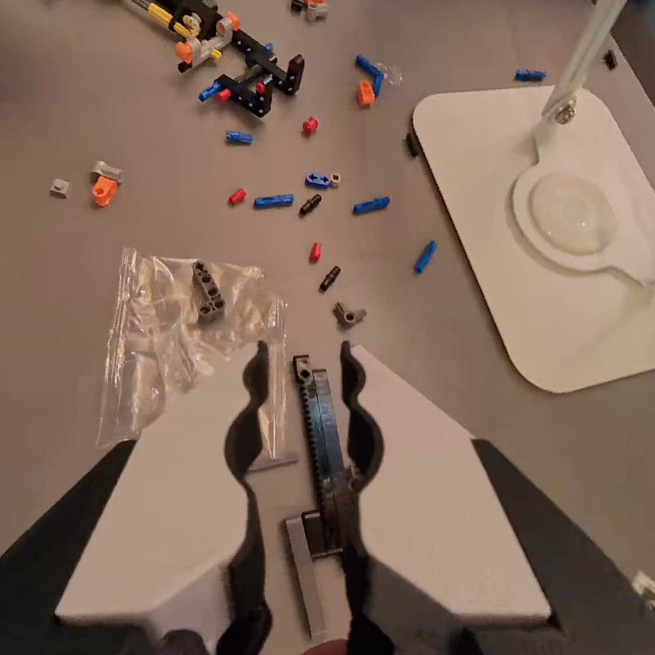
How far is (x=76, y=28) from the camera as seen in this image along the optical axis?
0.319m

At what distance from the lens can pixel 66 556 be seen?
64 mm

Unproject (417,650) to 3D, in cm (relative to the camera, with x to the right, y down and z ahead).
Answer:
(1.1, 4.1, 5.3)

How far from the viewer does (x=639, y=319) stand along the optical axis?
0.317m

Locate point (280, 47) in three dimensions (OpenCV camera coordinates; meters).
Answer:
(-0.036, -0.187, 0.353)

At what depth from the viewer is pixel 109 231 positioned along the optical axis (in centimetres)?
26.3

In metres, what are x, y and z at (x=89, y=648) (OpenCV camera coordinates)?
(-0.030, 0.041, 0.052)

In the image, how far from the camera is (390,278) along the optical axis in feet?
0.960

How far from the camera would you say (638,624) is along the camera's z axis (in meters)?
0.059

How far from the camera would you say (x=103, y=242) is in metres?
0.259

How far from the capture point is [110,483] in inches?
3.04

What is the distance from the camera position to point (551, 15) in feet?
1.443
